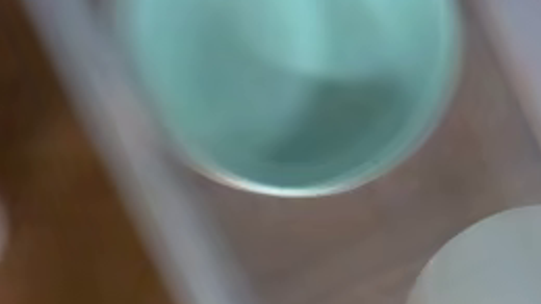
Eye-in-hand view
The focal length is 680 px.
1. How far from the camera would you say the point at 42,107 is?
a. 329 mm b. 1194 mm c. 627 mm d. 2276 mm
a
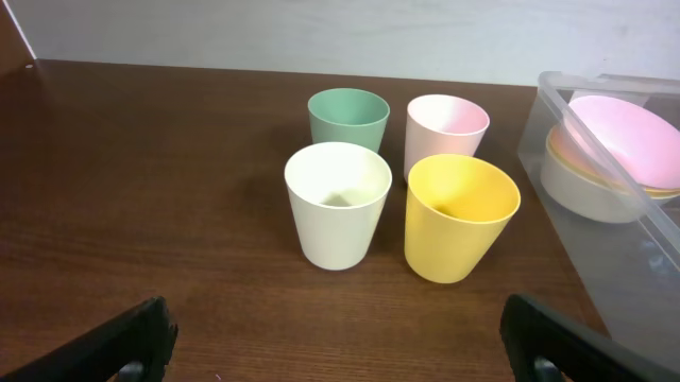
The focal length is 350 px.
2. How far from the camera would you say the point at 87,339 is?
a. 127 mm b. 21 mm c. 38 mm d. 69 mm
d
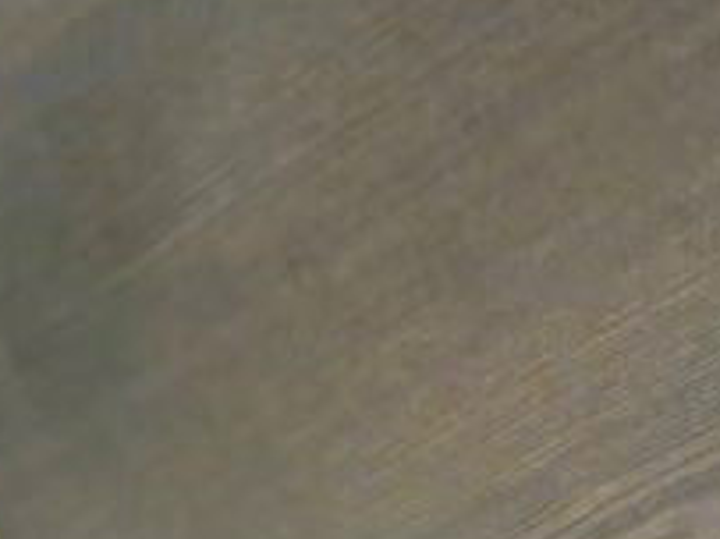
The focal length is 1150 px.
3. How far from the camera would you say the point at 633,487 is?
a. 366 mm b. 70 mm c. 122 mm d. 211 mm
a
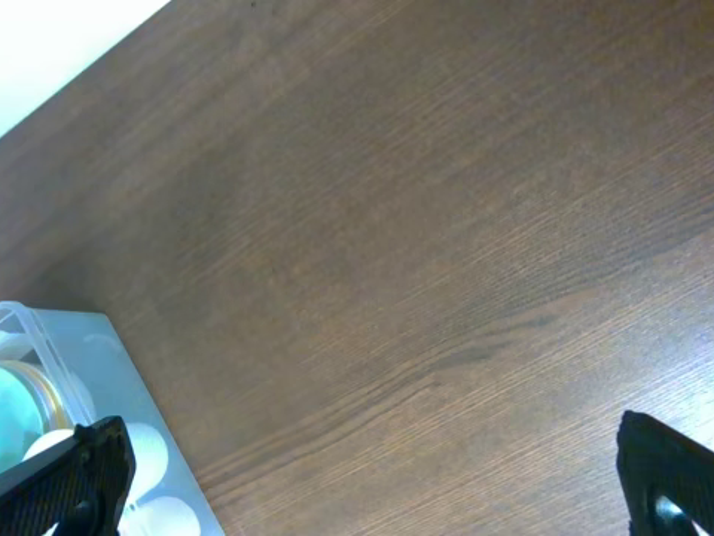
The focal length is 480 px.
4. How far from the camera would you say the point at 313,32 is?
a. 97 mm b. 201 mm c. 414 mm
c
